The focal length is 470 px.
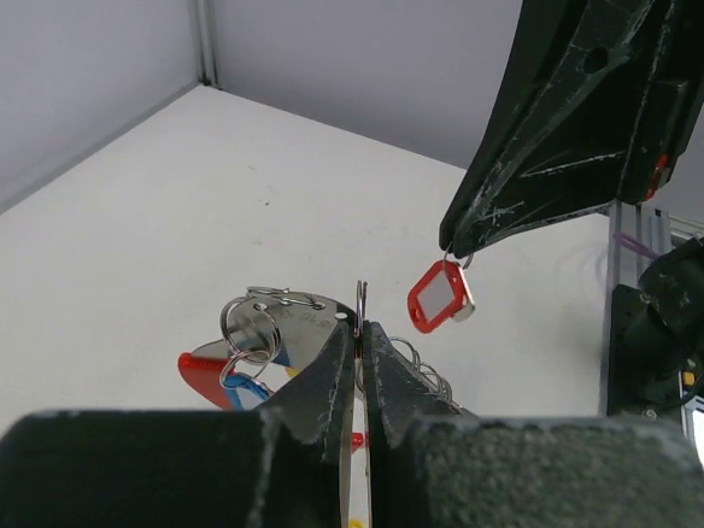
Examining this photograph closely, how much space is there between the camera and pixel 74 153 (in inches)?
25.84

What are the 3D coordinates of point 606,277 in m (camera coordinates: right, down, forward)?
(0.327, 0.018, 0.595)

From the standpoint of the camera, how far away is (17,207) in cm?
57.7

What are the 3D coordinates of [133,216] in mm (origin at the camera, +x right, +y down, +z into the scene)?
(-269, -59, 586)

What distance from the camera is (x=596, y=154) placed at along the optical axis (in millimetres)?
186

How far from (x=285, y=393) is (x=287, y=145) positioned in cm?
67.4

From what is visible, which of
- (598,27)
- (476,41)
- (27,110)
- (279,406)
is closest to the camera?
(279,406)

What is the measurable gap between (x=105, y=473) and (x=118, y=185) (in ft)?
2.192

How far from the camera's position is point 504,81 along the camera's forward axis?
0.593 feet

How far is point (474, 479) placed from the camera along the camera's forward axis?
0.101 feet

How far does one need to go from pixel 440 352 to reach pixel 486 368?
4.9cm

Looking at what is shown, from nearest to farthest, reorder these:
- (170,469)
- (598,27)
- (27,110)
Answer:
1. (170,469)
2. (598,27)
3. (27,110)

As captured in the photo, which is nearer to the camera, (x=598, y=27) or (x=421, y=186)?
(x=598, y=27)

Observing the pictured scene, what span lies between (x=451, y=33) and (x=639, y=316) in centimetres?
45.3

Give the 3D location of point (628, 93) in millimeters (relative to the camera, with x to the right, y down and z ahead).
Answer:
(103, -64, 174)

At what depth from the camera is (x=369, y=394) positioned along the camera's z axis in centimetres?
8.9

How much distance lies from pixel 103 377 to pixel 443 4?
2.037ft

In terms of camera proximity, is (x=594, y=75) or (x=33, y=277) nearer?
(x=594, y=75)

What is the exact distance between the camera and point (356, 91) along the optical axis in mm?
784

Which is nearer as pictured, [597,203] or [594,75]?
[594,75]

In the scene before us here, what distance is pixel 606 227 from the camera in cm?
66.7

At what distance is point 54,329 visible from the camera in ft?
1.528

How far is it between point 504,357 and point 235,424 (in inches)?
19.65
